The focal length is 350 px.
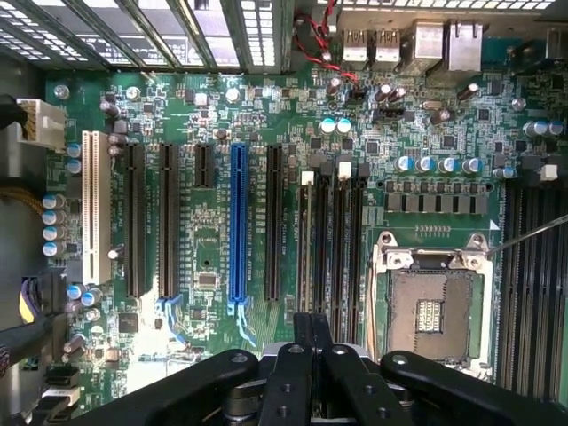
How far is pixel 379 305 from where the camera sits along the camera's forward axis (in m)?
0.210

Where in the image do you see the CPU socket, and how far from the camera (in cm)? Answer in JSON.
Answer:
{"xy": [435, 311], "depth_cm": 21.0}

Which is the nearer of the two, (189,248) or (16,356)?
(16,356)

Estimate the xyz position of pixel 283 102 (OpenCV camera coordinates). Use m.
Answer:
(0.000, -0.067, 0.205)

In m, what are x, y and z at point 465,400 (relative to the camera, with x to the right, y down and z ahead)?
(0.044, 0.045, 0.084)

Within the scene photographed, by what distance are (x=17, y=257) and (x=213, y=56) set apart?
0.154 metres

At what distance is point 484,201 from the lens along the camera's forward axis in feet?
0.667

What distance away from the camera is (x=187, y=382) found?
0.291ft

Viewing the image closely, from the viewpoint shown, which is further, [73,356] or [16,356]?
[73,356]

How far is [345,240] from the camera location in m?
0.207

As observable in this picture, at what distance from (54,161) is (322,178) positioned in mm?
158

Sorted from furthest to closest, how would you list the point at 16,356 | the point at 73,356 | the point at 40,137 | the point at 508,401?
the point at 73,356 > the point at 40,137 > the point at 16,356 > the point at 508,401

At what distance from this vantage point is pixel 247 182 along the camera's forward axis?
20.3 cm

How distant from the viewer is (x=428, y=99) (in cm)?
20.5

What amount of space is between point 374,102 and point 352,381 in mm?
164

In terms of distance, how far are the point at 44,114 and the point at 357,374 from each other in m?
0.199

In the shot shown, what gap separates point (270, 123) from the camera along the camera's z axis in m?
0.206

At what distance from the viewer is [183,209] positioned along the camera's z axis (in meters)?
0.208
